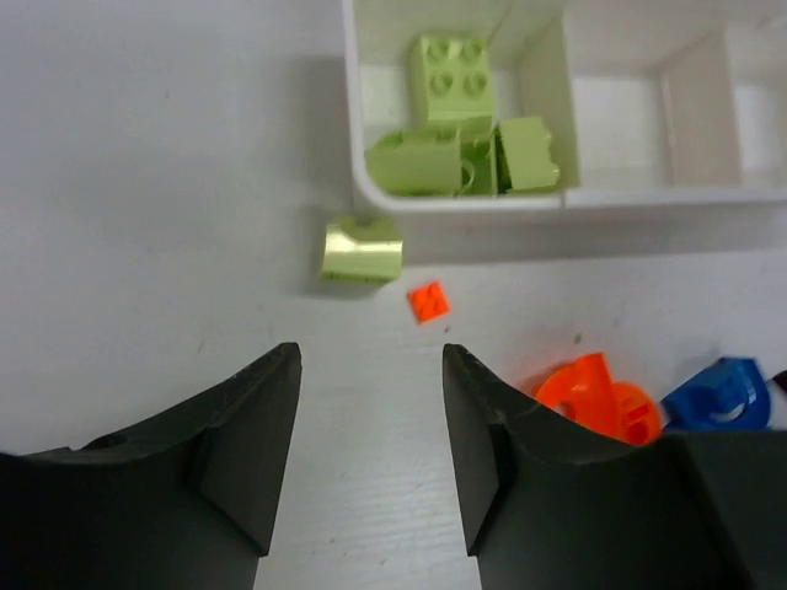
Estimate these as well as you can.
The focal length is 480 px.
end effector lateral offset to the small orange square at pixel column 427, row 300 (inches): 0.8 right
fingertips → the lime green brick at pixel column 449, row 64 (inches): 5.6
axial distance tip to the small orange square at pixel column 427, row 300 (inches): 2.4
